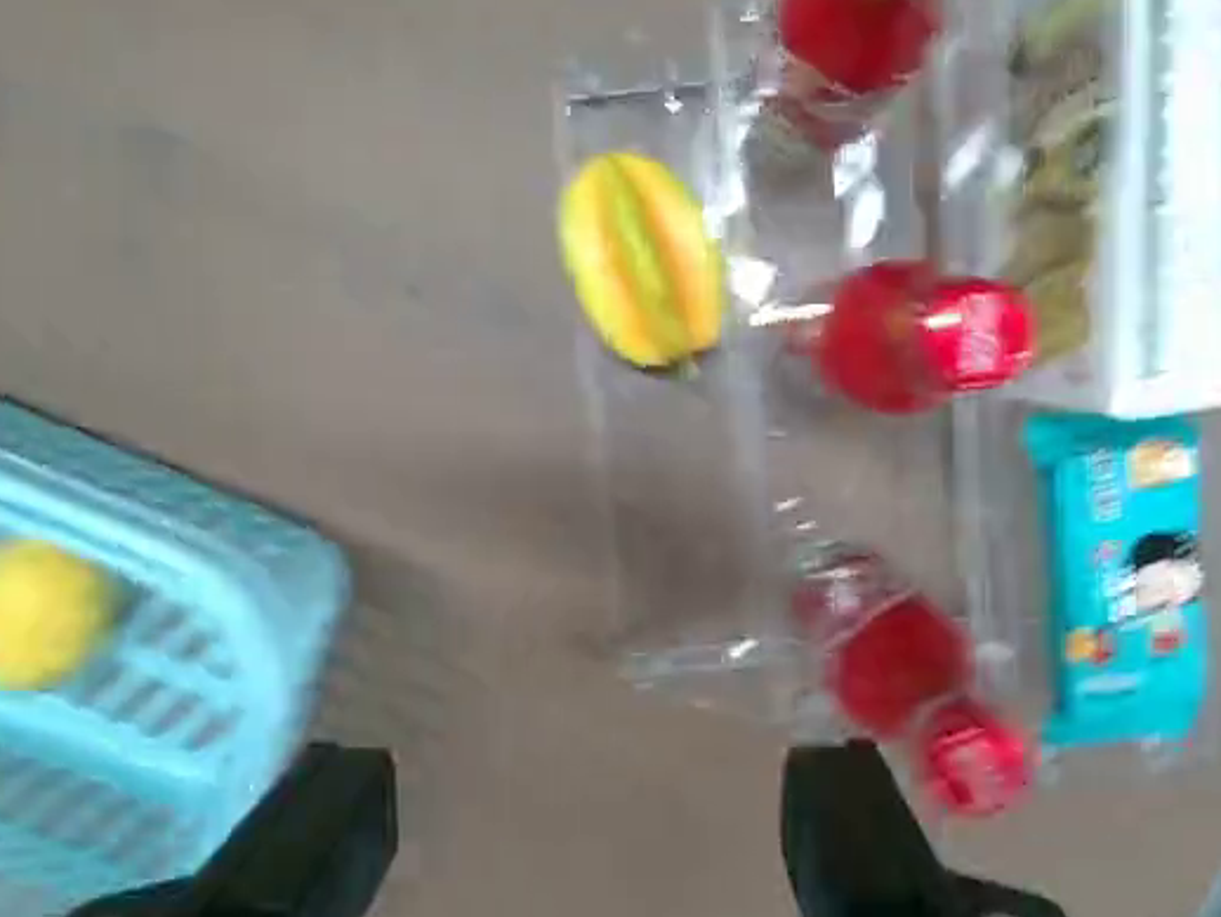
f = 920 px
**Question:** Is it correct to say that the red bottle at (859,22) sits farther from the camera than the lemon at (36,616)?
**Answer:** no

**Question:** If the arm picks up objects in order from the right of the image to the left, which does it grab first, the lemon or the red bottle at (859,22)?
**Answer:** the red bottle

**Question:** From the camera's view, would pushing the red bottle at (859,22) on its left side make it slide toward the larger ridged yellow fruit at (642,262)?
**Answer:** no

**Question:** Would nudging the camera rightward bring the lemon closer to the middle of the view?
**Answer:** no

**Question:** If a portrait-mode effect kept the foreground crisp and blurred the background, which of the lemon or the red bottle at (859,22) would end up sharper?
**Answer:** the red bottle

